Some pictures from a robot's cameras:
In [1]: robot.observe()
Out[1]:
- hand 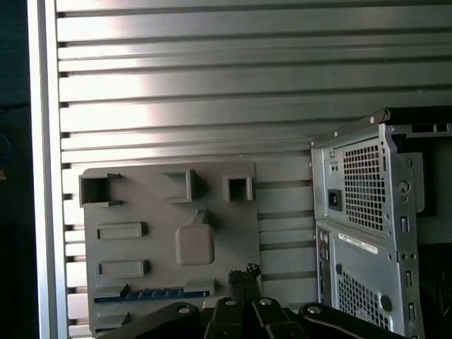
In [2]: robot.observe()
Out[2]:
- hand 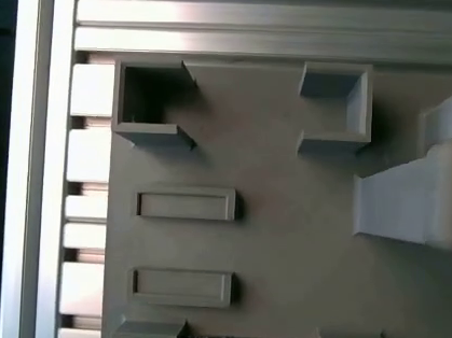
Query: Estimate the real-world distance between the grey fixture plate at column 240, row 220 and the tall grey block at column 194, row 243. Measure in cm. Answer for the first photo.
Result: around 14.6 centimetres
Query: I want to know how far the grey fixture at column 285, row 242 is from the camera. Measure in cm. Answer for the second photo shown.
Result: around 23.7 centimetres
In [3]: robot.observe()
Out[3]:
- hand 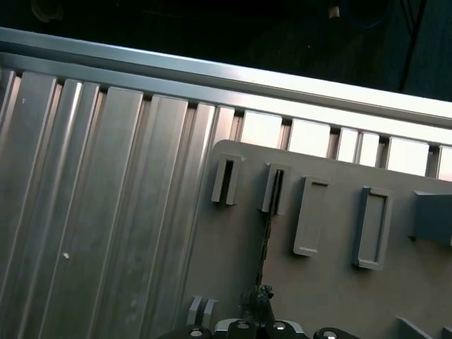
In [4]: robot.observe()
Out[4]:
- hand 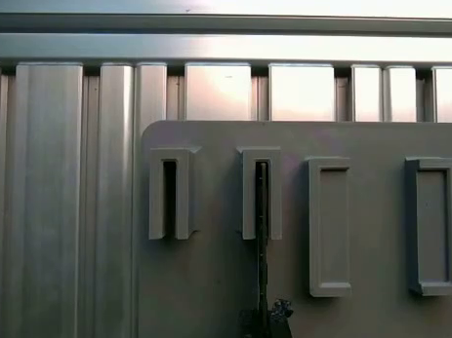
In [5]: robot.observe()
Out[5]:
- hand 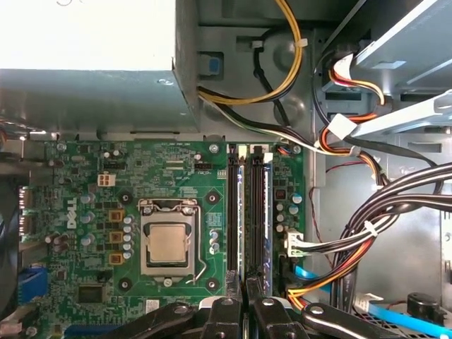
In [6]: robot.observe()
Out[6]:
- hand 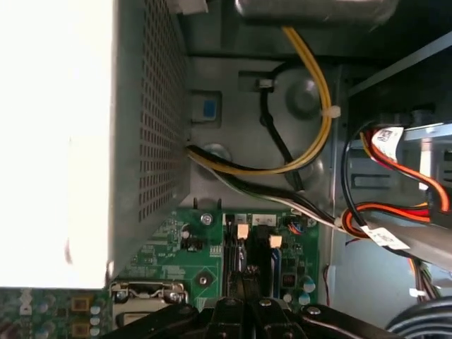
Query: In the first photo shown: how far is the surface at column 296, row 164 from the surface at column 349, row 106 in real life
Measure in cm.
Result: around 10.5 centimetres
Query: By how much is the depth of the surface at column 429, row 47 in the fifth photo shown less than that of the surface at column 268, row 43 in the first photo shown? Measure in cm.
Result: 20.3 centimetres
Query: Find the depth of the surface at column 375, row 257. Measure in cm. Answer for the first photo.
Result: around 22.0 centimetres
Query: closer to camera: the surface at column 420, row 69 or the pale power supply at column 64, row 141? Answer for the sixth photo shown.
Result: the pale power supply at column 64, row 141
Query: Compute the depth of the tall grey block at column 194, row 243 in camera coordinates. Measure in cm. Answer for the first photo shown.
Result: around 21.4 centimetres
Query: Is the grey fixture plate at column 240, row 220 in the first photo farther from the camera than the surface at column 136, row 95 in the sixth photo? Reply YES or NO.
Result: YES
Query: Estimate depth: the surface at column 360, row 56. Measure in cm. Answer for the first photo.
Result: around 37.0 centimetres
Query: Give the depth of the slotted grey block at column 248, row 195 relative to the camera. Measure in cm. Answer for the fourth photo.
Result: around 15.7 centimetres
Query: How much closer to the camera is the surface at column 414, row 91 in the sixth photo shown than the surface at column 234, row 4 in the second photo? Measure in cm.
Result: 12.9 centimetres
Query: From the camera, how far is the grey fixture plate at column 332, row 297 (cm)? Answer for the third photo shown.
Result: around 20.4 centimetres
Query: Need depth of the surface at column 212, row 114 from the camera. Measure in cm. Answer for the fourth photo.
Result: around 17.9 centimetres
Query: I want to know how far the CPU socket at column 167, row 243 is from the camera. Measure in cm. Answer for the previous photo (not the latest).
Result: around 23.8 centimetres
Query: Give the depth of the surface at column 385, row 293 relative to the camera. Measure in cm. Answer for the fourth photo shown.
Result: around 17.2 centimetres
